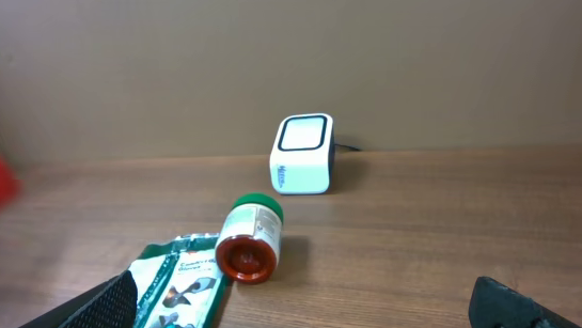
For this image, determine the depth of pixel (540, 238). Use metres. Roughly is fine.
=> Estimated at 0.35 m.
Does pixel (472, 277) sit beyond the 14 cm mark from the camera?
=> Yes
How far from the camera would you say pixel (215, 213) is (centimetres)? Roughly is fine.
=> Approximately 51 cm.
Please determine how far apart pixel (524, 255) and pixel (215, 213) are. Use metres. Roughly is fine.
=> About 0.39 m.
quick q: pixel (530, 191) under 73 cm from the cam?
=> Yes
